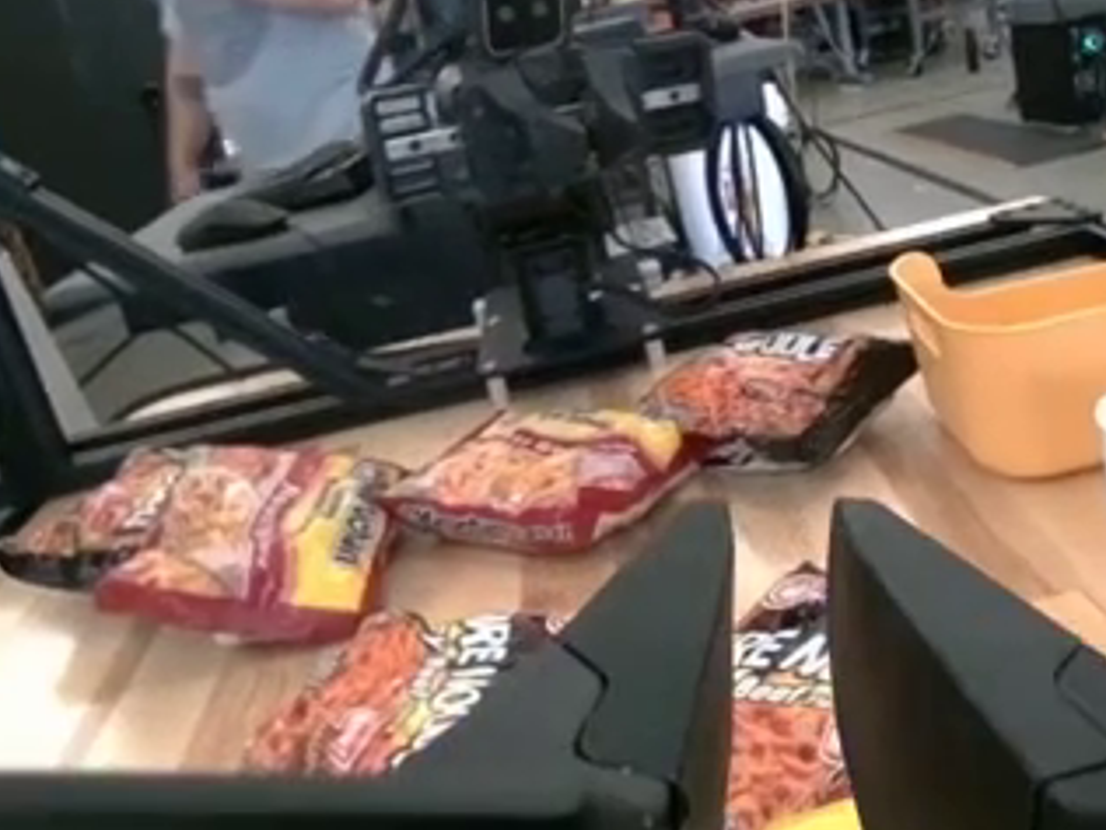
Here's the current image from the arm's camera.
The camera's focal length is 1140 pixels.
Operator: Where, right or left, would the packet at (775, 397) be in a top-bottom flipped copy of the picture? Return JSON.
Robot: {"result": "right"}
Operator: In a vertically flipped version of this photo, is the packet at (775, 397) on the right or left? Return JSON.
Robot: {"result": "right"}
